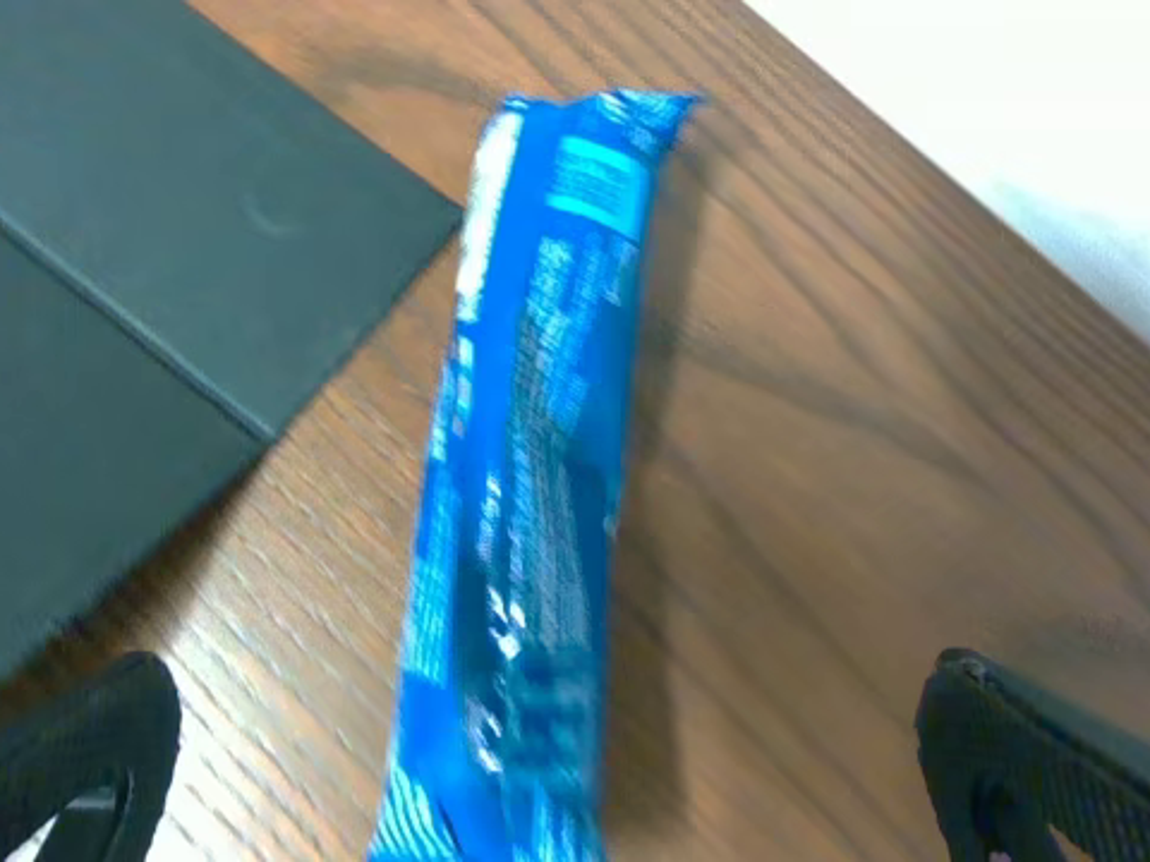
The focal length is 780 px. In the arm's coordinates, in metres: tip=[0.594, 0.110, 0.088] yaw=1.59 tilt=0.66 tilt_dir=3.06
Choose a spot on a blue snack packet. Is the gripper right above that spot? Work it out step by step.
Blue snack packet: pixel (492, 788)
Where the gripper would land: (513, 673)
Error right in the image ≈ -0.003 m
Error up in the image ≈ -0.021 m
Image right, in the arm's axes = (cos(yaw), sin(yaw)) = (cos(1.59), sin(1.59)) = (-0.019, 1.000)
Image up, in the arm's axes = (-sin(yaw), cos(yaw)) = (-1.000, -0.019)
Move = error right × image right + error up × image up = -0.003 × (-0.019, 1.000) + (-0.021) × (-1.000, -0.019) = (0.021, -0.003) m
New position = tip + move = (0.594, 0.110) + (0.021, -0.003) = (0.615, 0.107) m
Distance to move = √(0.021² + (-0.003)²) = 0.021 m
Lined up (within 0.02 m)? 0.021 ≥ 0.02, so no
